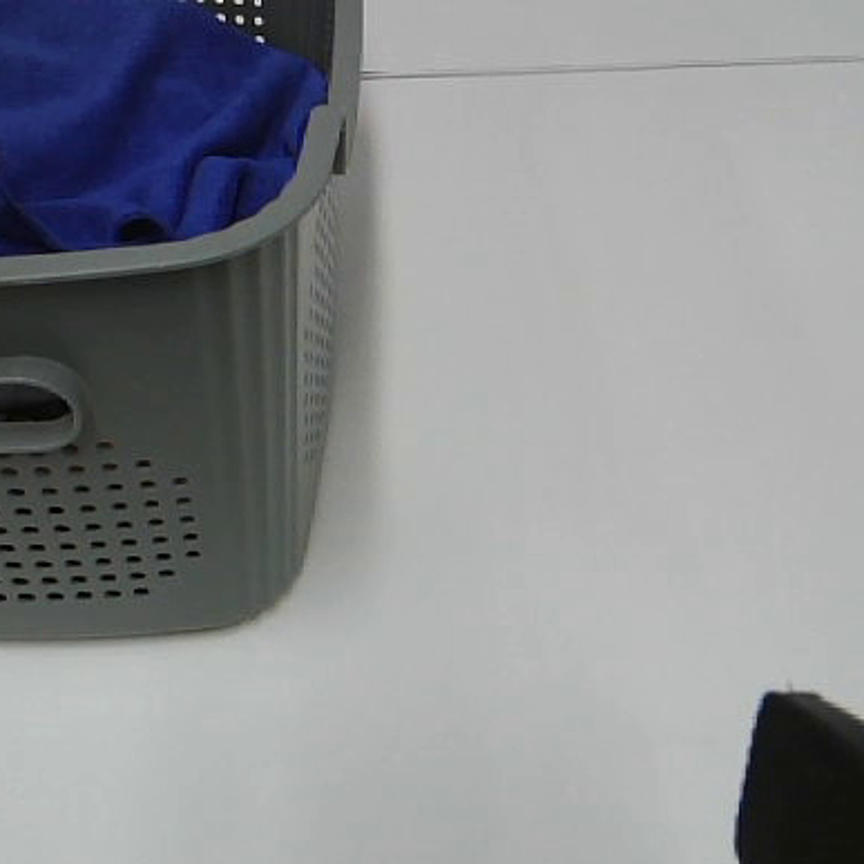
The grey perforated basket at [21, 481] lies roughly two hundred thirty-eight millimetres from the fingertips.
